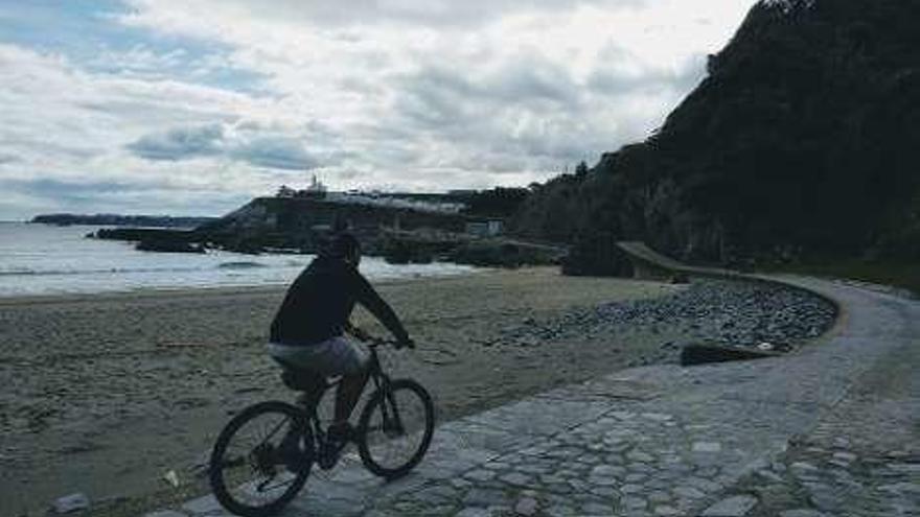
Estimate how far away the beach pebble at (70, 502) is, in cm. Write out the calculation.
Edge pixels: (52, 507), (88, 499)
Actual size ≈ 31.5 cm
Apparent size = sqrt((88 - 52)^2 + (507 - 499)^2) = 37 px
Focal length ≈ 1020 px
Depth = focal length * actual size / apparent size = 1020 * 31.5 / 37 = 868.4 cm
